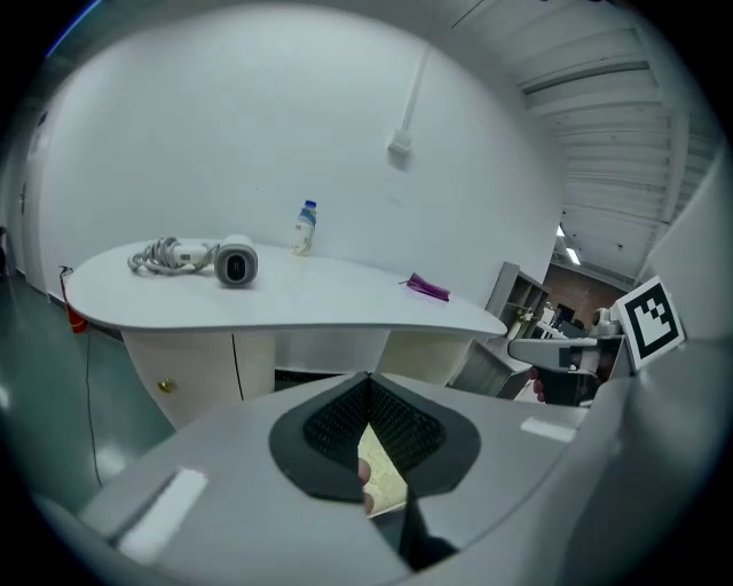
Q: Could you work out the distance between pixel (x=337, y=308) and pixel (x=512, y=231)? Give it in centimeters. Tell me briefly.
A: 139.7 cm
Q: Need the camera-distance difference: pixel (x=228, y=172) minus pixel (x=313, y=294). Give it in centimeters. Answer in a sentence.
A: It's 19.8 cm farther away.
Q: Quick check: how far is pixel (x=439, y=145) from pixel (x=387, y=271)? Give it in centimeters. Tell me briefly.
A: 72.4 cm or so.
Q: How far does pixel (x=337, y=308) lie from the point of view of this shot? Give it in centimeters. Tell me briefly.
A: Roughly 30.7 cm.
